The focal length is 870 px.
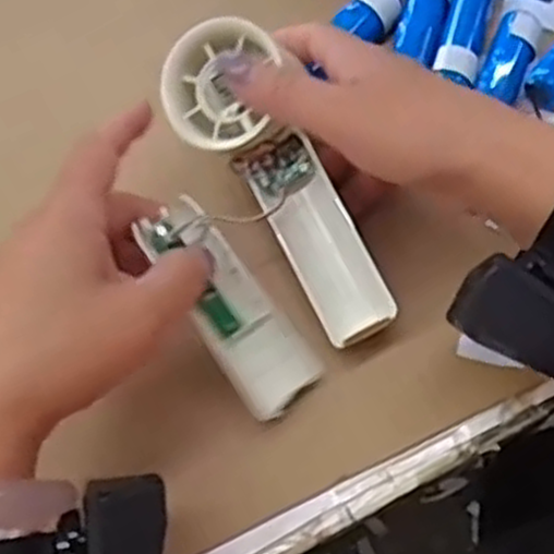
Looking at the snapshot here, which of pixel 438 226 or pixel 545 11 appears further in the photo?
pixel 545 11

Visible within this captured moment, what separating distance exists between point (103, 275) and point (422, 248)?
0.508ft

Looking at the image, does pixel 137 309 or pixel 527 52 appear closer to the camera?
pixel 137 309

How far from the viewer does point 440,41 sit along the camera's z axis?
431mm

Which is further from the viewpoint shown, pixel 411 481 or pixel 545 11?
pixel 545 11

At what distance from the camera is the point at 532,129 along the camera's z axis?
1.063ft

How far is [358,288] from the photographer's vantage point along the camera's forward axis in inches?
15.00

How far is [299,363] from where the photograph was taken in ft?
1.25

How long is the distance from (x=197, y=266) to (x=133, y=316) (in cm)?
4.4

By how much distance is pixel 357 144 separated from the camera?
0.34m

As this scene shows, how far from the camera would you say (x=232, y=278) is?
0.38m

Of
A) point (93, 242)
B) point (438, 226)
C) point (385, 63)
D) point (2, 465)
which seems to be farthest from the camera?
point (438, 226)

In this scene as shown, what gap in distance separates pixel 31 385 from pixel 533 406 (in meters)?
0.21

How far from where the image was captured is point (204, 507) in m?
0.36

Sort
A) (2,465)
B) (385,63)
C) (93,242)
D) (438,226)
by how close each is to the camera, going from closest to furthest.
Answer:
(2,465), (93,242), (385,63), (438,226)

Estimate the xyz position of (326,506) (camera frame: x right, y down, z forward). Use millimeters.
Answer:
(21, 94, 368)

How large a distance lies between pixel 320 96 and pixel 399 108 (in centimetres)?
3.3

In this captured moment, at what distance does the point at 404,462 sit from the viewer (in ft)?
1.22

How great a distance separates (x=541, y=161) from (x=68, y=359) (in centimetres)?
18.2

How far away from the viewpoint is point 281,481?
0.37 metres

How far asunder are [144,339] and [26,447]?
2.01 inches

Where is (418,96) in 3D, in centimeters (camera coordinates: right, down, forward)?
(5.6, -7.2, 34.2)

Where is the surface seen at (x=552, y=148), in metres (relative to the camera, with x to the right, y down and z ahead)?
(0.103, -0.048, 0.318)
